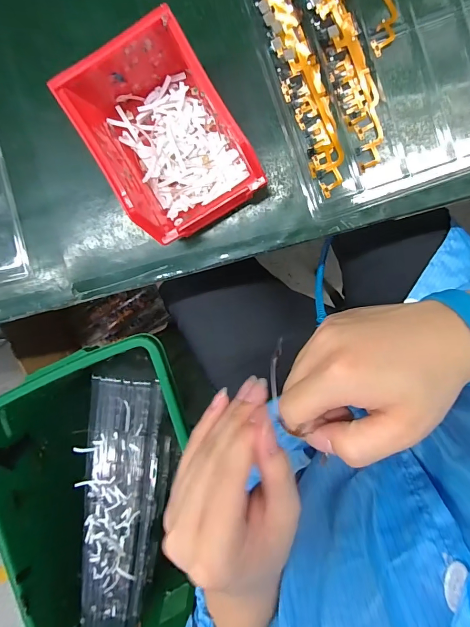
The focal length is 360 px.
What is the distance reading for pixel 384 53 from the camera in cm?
28.5

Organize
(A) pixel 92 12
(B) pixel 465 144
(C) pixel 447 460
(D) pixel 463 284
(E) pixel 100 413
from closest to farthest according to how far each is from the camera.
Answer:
(C) pixel 447 460, (B) pixel 465 144, (A) pixel 92 12, (D) pixel 463 284, (E) pixel 100 413

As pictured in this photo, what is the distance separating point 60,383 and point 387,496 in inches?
24.82

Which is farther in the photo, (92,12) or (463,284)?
(463,284)

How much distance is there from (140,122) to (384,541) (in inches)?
14.56

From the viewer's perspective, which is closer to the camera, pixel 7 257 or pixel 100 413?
pixel 7 257

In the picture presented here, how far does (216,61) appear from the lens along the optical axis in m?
0.311

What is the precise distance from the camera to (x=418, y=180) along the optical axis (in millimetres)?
299

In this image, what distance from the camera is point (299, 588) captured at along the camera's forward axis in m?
0.253

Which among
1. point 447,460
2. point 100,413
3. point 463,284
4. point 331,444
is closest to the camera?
point 331,444

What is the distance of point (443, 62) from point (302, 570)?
1.352 feet

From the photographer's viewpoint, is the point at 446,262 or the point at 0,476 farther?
the point at 0,476

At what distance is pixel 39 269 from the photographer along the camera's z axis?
367mm

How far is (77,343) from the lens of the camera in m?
0.998

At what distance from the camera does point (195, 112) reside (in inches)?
12.39

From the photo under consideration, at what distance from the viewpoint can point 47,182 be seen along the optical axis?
353 mm

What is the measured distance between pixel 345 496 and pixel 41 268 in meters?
0.333

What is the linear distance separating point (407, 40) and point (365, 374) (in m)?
0.300

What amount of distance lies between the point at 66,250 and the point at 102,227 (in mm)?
41

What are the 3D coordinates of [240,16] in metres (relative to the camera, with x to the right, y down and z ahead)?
(0.006, -0.269, 0.300)

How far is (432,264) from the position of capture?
42.8cm

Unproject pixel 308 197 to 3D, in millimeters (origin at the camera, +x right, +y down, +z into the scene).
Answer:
(68, -107, 316)

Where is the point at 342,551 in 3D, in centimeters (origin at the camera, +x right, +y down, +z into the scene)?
(7.3, 15.3, 25.4)
